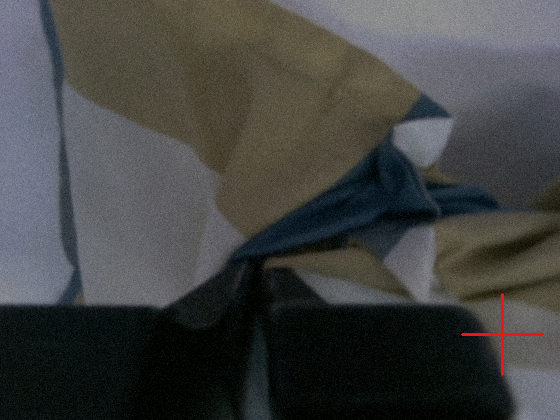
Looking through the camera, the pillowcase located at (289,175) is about 15.7 cm away.
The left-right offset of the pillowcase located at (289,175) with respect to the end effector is 1.2 cm right.
